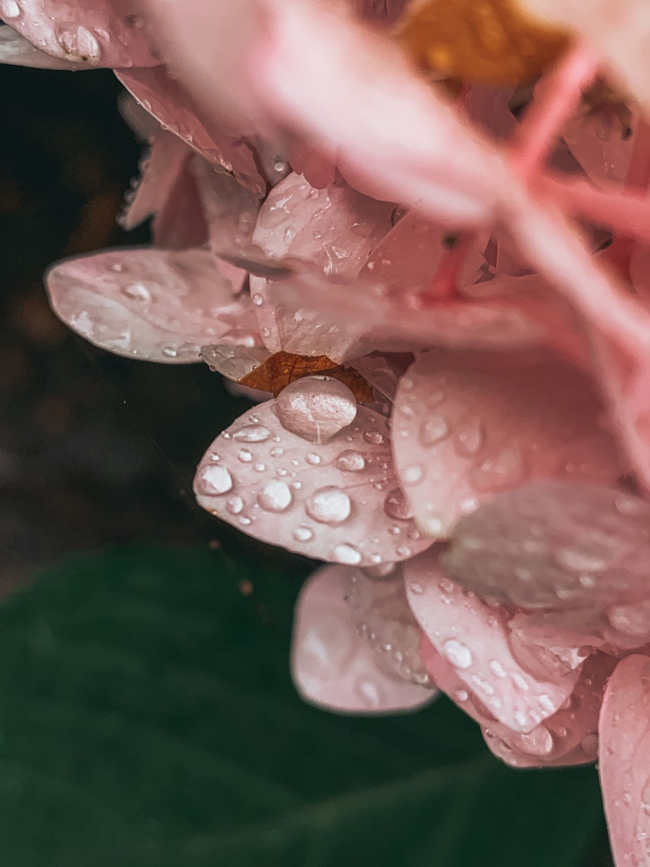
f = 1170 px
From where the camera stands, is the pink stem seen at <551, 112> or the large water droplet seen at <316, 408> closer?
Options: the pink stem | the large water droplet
the pink stem
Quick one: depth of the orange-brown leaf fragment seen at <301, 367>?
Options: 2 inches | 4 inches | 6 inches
4 inches
